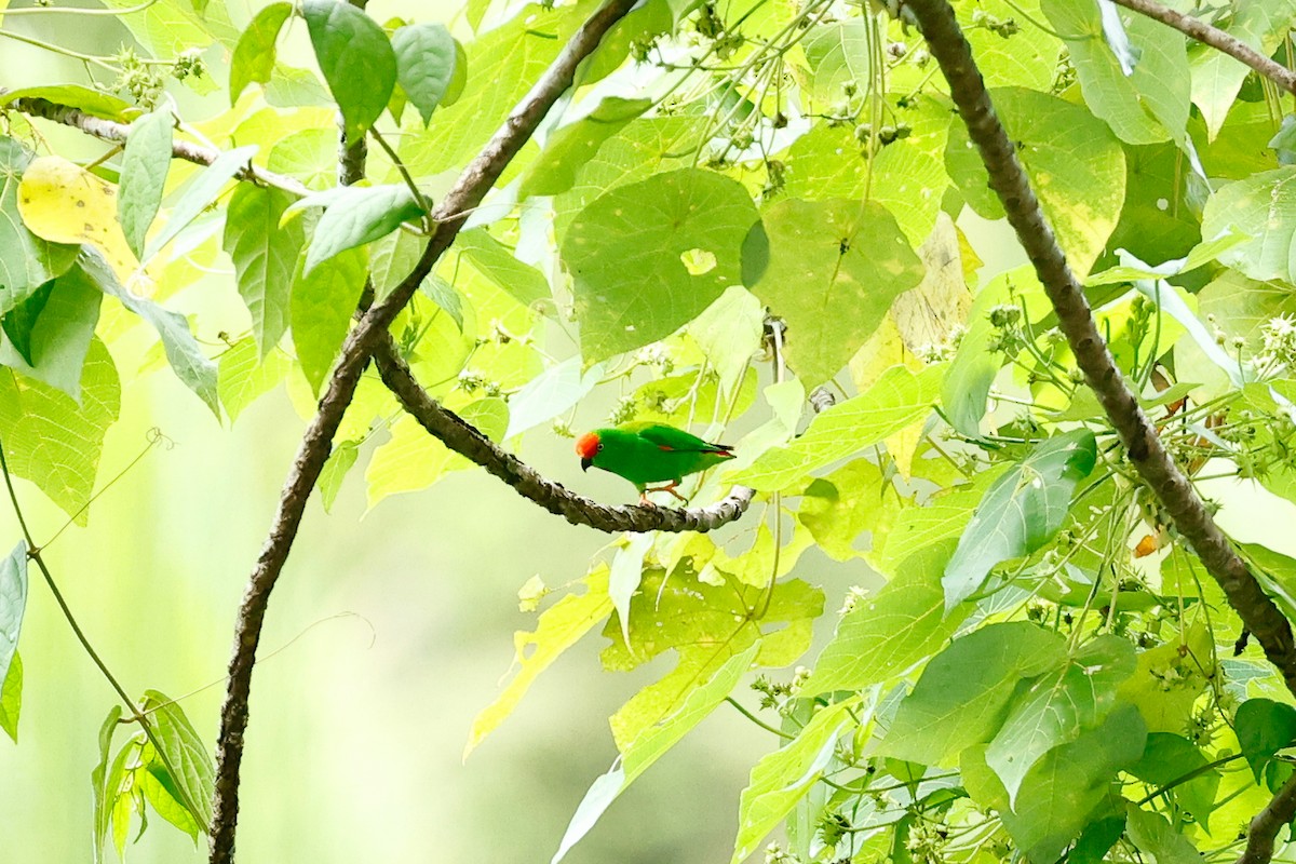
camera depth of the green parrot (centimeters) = 128.7
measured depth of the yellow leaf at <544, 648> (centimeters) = 129.9
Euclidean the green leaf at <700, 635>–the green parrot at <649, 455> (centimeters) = 15.3
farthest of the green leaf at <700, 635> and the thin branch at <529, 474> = green leaf
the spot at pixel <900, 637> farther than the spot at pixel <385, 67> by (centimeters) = 16.9
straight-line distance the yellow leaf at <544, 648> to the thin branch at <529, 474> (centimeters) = 31.3
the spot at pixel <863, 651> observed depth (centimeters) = 98.3
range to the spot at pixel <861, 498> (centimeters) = 130.0
